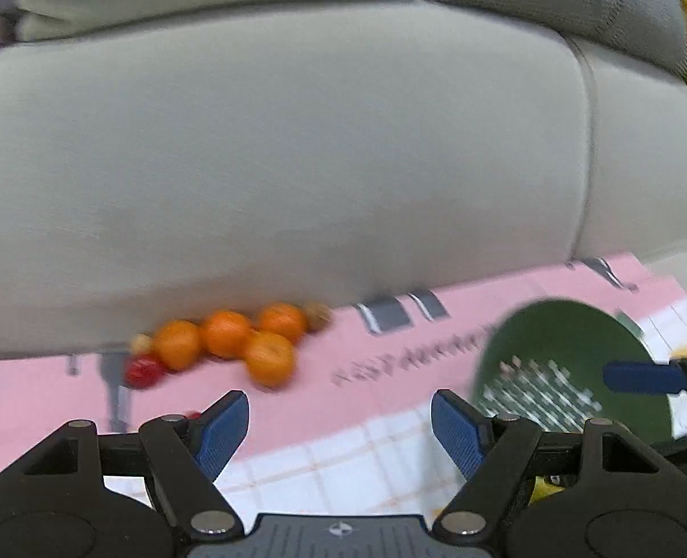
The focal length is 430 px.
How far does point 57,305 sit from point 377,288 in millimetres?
285

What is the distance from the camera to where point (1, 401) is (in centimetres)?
26.8

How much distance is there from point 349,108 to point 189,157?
0.13 m

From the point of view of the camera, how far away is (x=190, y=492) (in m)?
0.07

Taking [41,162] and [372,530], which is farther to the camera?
[41,162]

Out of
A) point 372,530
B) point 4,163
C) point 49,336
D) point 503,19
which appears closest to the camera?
point 372,530

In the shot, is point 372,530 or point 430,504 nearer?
point 372,530

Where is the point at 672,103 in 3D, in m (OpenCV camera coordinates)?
(0.460, -0.256, 0.427)

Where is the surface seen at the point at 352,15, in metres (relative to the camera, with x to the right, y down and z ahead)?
(0.007, -0.222, 0.309)

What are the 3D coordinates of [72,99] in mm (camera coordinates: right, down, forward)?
(-204, -139, 254)

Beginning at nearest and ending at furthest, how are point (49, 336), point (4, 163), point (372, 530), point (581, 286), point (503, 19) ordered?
point (372, 530) → point (4, 163) → point (49, 336) → point (503, 19) → point (581, 286)

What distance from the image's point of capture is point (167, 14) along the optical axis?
0.909 ft

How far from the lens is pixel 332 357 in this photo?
345mm

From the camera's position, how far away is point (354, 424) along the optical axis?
11.83 inches

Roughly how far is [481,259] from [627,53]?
1.188 feet

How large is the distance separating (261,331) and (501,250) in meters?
0.25

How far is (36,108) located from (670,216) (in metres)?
0.77

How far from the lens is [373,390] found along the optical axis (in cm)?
32.2

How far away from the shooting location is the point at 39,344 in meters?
0.31

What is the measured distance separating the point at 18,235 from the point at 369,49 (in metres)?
0.32

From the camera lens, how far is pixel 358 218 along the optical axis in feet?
1.16

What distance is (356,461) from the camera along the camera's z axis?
0.918 feet

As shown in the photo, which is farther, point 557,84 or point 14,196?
point 557,84
